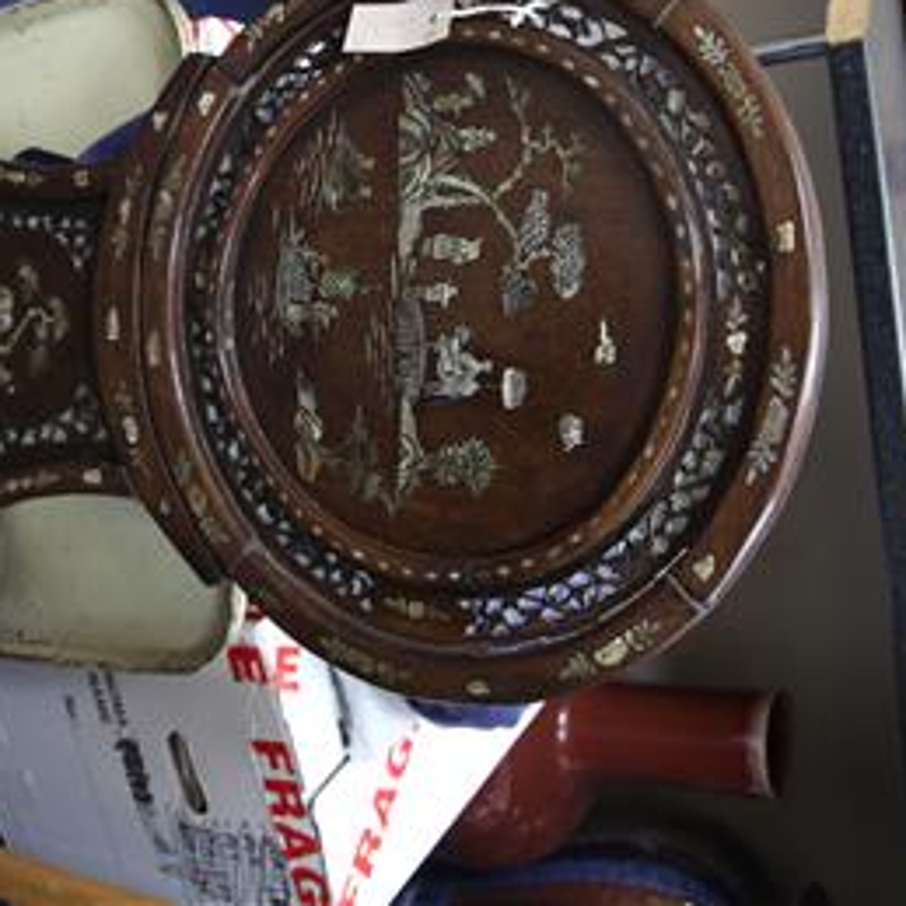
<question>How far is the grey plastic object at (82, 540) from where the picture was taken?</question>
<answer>The depth is 118.3 centimetres.</answer>
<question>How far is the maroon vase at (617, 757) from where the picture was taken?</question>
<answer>The depth is 151.3 centimetres.</answer>
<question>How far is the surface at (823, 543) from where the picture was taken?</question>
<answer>The depth is 164.2 centimetres.</answer>
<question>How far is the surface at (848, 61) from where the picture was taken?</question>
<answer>The depth is 119.9 centimetres.</answer>
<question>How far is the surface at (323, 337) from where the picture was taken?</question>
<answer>The depth is 94.1 centimetres.</answer>
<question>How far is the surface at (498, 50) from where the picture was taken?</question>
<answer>The depth is 91.1 centimetres.</answer>
